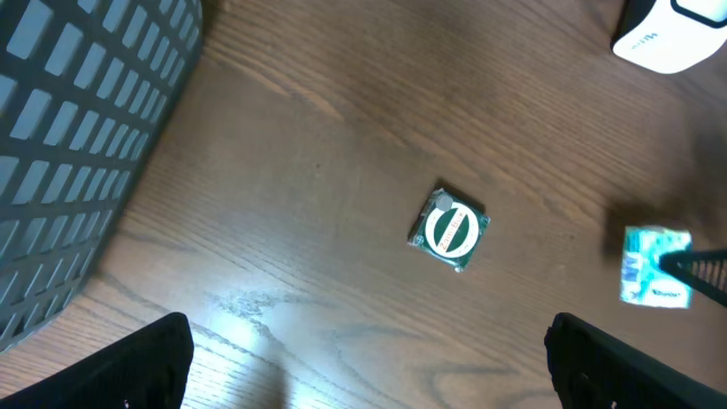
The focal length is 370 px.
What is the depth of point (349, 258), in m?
0.389
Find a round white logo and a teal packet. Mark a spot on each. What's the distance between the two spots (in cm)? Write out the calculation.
Round white logo: at (440, 248), depth ≈ 37.6 cm
Teal packet: at (652, 289), depth ≈ 37.1 cm
Offset across the image ≈ 22.0 cm
Depth offset = 37.6 − 37.1 = 0.5 cm
Straight-line distance = √(offset across the image² + depth offset²) = √(22.0² + 0.5²) = 22.0 cm
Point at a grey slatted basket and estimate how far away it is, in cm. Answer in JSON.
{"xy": [99, 56], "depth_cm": 21.0}
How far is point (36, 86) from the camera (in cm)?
17.6
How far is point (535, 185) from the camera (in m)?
0.414
